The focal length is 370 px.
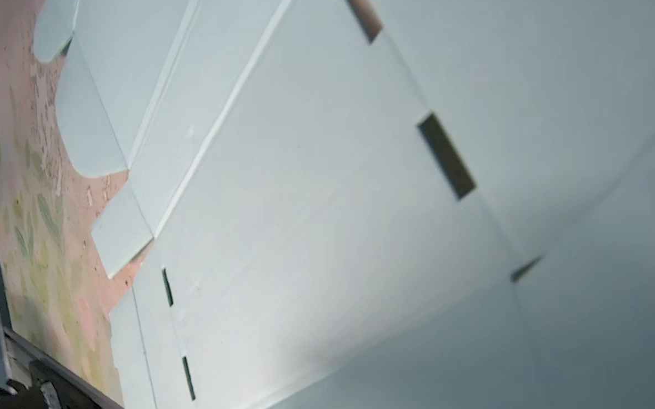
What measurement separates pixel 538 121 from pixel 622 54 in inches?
0.60

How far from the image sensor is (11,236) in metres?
0.440

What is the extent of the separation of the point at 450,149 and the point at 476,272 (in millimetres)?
28

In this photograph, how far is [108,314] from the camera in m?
0.253

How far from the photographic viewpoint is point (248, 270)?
0.141 meters

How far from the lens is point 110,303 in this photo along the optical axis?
24.9 centimetres

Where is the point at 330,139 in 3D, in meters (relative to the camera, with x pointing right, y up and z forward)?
(0.001, 0.017, 0.116)

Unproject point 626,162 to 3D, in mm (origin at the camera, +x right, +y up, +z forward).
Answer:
(54, 6, 75)

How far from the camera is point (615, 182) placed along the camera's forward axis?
0.075 metres

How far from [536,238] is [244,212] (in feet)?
0.316

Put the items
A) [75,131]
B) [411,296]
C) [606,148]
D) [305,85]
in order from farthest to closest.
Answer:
1. [75,131]
2. [305,85]
3. [411,296]
4. [606,148]

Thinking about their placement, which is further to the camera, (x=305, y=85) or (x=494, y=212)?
(x=305, y=85)

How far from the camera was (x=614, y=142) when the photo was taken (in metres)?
0.076

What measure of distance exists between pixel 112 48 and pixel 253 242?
0.475ft

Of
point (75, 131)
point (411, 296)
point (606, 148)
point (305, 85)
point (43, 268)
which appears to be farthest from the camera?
point (43, 268)

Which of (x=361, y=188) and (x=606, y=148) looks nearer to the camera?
(x=606, y=148)

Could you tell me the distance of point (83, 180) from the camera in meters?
0.260

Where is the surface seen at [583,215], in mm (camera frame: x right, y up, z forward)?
(50, -3, 78)

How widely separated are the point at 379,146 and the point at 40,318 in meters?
0.463

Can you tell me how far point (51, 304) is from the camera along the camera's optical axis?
353 mm

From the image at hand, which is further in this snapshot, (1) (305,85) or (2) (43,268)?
(2) (43,268)

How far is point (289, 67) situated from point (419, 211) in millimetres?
61

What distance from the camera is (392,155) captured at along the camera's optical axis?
0.104 m
